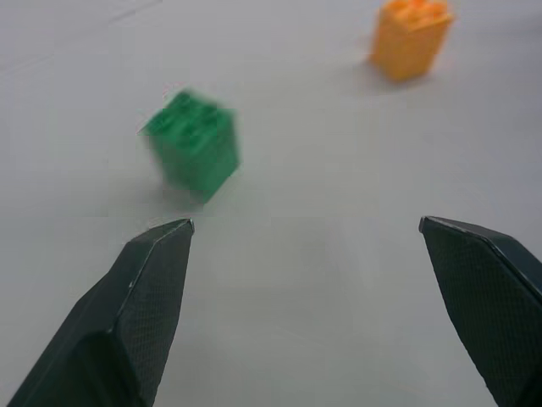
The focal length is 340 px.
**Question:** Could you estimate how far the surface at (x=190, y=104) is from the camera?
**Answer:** The surface at (x=190, y=104) sits about 0.151 m away.

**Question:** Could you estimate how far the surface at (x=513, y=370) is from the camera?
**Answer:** The surface at (x=513, y=370) sits about 0.064 m away.

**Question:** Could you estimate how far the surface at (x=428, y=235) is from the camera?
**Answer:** The surface at (x=428, y=235) sits about 0.098 m away.

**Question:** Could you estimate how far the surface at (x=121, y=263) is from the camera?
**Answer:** The surface at (x=121, y=263) sits about 0.068 m away.

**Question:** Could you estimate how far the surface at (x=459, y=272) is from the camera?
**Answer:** The surface at (x=459, y=272) sits about 0.081 m away.

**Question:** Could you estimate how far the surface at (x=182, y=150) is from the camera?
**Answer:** The surface at (x=182, y=150) sits about 0.139 m away.

